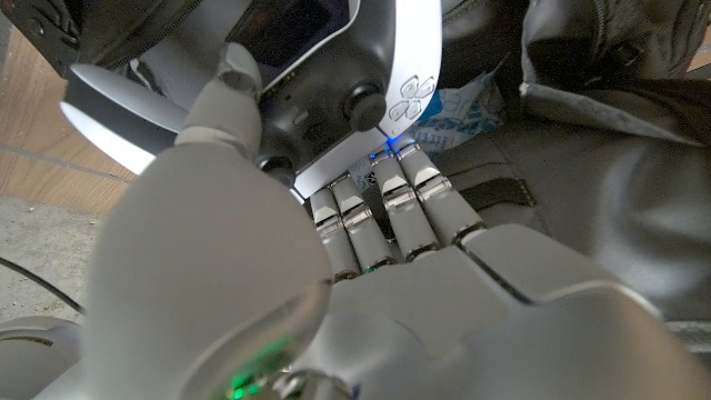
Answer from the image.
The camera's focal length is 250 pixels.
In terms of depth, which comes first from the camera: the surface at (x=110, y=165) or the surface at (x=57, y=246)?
The surface at (x=110, y=165) is closer to the camera.
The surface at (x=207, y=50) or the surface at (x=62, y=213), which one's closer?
The surface at (x=207, y=50) is closer.
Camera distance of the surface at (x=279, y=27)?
I'd estimate 161 millimetres.
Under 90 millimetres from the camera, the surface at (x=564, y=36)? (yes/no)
No.
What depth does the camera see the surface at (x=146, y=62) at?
That's 172 millimetres.
